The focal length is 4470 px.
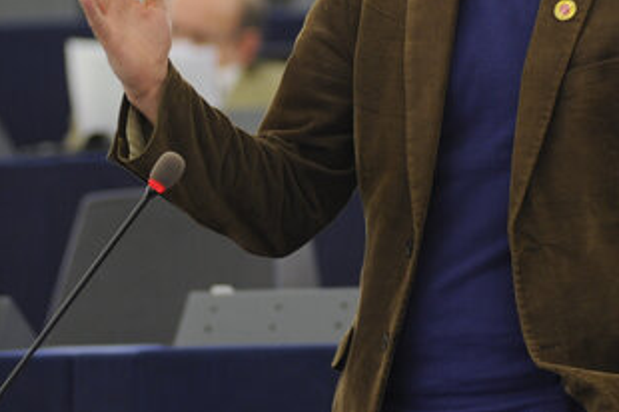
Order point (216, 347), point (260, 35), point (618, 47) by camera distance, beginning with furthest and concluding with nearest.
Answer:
point (260, 35) > point (216, 347) > point (618, 47)

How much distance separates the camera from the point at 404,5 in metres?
4.17

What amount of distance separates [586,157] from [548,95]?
0.21ft

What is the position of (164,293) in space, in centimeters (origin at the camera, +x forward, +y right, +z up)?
(789, -26, -15)

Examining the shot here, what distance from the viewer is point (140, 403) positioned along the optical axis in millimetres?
6390

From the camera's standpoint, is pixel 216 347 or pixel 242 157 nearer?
pixel 242 157

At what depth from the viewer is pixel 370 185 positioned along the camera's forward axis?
162 inches

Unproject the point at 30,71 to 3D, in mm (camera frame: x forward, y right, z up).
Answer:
(11256, -701, 339)

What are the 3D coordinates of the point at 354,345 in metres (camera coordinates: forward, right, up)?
(4.08, 0.04, -0.13)

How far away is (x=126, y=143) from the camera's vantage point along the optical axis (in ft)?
13.5

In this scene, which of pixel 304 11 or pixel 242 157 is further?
pixel 304 11

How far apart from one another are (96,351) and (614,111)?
8.63ft

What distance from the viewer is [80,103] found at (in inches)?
360

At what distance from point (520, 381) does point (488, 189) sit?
0.61ft

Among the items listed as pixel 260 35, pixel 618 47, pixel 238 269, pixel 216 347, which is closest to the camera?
pixel 618 47

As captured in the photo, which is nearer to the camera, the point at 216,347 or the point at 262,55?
the point at 216,347

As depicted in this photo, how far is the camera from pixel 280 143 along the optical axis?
4.30m

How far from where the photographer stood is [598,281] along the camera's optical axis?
388 centimetres

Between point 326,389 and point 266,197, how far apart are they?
2143mm

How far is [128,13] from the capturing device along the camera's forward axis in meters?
4.05

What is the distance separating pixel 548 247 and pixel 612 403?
6.2 inches

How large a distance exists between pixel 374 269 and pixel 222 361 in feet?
7.77

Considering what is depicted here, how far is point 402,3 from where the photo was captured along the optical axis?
418 centimetres
